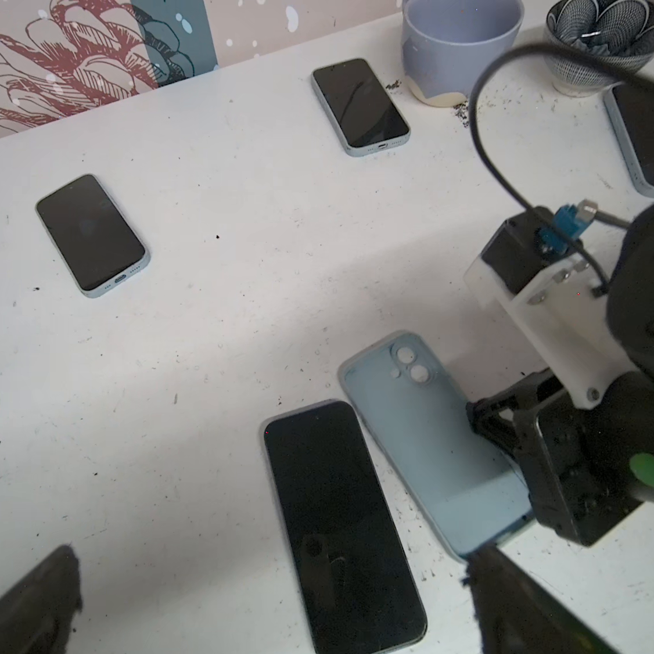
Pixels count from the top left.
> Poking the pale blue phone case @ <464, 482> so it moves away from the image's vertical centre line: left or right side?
left
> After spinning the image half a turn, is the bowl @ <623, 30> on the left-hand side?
yes
